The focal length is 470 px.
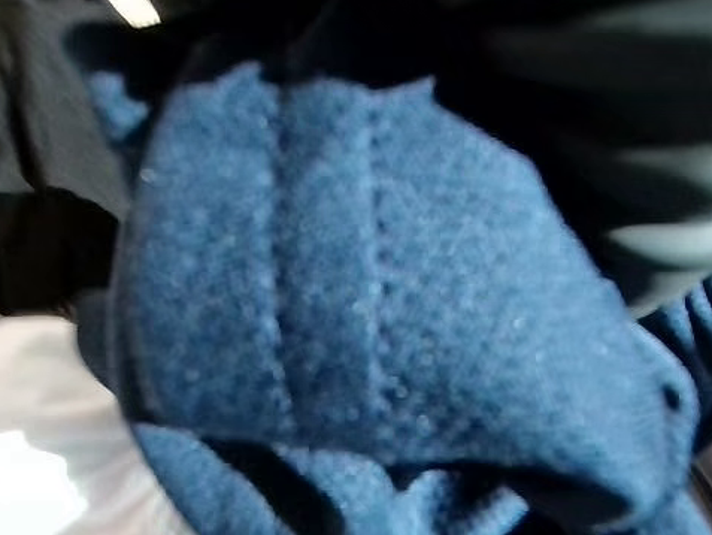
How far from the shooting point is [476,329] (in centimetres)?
5.1

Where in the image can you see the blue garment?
(360, 326)

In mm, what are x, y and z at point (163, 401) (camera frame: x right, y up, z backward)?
(-24, -16, -56)

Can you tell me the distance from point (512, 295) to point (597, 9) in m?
0.03

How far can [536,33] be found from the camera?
55 millimetres

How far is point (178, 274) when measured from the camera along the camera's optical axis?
5.5 centimetres

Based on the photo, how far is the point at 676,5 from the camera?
49 mm

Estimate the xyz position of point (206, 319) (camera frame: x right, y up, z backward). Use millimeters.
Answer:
(-17, -6, -54)

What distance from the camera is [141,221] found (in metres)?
0.06

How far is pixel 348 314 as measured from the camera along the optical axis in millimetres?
51

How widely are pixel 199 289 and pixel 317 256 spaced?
1.5 centimetres

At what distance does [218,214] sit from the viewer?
0.180 ft

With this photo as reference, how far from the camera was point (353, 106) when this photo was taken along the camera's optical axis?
5.7cm
